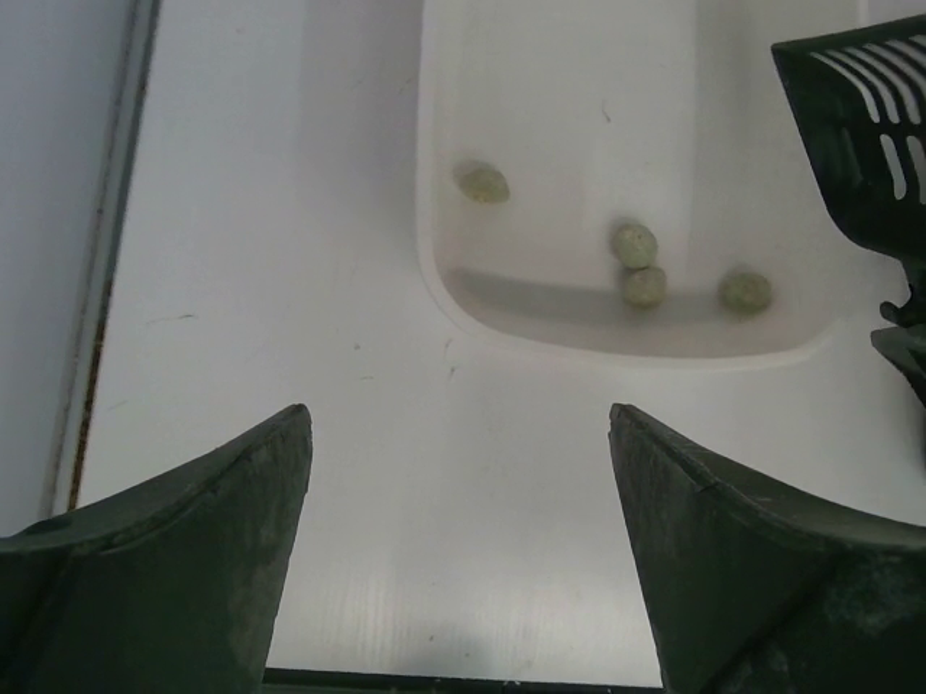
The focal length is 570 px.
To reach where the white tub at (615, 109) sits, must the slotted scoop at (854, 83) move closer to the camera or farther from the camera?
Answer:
farther
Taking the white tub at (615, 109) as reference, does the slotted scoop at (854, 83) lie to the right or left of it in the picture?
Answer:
right
